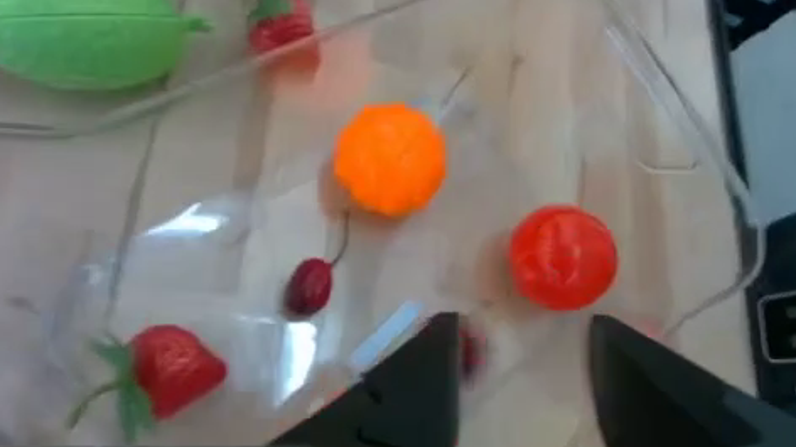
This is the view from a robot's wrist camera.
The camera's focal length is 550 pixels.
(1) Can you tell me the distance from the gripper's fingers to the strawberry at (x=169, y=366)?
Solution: 5.7 inches
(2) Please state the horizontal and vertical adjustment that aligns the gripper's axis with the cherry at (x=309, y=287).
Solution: left: 3.2 inches and down: 1.6 inches
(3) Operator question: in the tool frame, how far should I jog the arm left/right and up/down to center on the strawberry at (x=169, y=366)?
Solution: left: 4.6 inches and down: 2.0 inches
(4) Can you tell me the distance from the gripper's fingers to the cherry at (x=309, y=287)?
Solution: 5.7 inches
